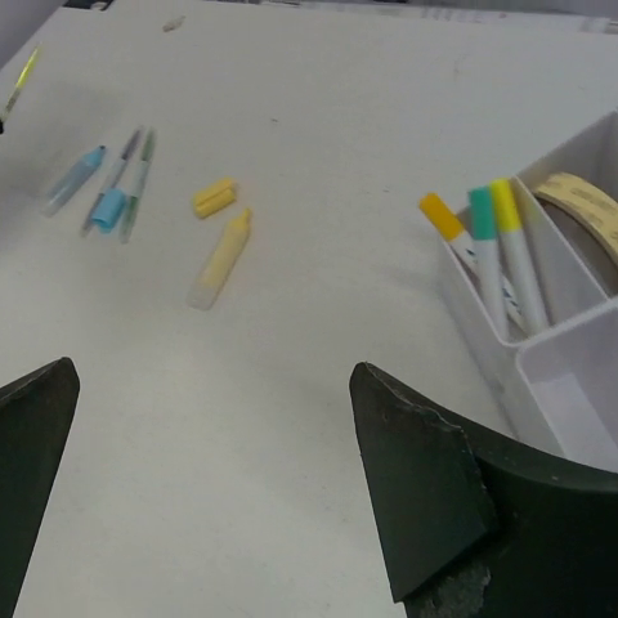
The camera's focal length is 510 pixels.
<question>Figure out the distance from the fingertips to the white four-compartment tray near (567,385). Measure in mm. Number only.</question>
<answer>268</answer>
